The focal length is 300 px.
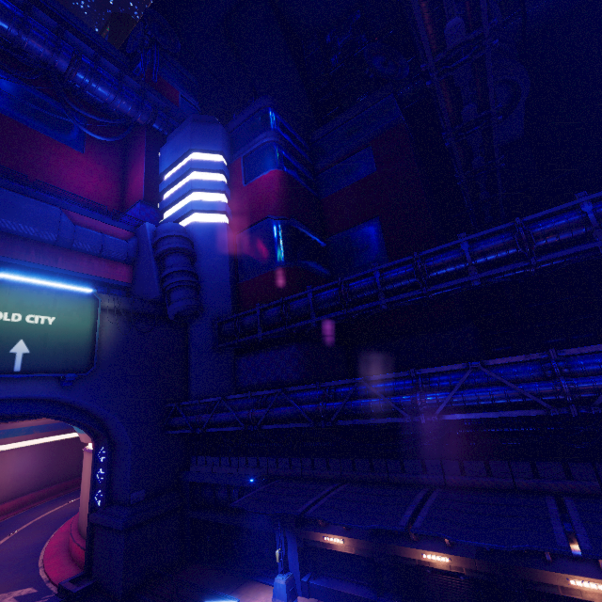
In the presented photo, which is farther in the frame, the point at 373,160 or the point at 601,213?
the point at 373,160

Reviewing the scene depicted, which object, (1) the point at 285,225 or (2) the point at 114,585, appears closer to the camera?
(2) the point at 114,585

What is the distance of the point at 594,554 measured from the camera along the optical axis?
7469mm

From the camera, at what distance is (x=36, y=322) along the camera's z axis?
58.5 feet

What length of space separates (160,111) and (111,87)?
18.3 ft

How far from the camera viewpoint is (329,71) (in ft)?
167

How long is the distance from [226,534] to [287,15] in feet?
233

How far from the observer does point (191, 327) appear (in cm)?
2672

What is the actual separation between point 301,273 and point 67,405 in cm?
1983

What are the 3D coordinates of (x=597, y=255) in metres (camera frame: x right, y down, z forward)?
(14.30, -2.20, 14.50)

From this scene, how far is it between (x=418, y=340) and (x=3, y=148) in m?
41.7

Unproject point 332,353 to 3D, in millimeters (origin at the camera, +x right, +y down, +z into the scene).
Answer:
(2776, 4599, 26516)

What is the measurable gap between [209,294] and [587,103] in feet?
168

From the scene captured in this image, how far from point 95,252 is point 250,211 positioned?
45.2 feet

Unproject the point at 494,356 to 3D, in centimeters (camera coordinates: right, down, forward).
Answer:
(1887, 546, 2939)

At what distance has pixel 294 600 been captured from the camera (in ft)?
51.3

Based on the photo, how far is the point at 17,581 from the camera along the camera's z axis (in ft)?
70.6

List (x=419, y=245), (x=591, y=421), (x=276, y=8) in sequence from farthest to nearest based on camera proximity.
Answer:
1. (x=276, y=8)
2. (x=419, y=245)
3. (x=591, y=421)

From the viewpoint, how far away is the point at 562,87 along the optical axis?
39438 millimetres

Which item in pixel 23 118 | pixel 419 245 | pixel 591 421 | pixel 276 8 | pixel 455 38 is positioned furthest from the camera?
pixel 276 8

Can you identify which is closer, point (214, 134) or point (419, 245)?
point (419, 245)

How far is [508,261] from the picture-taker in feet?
54.3

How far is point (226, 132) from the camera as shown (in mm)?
34469
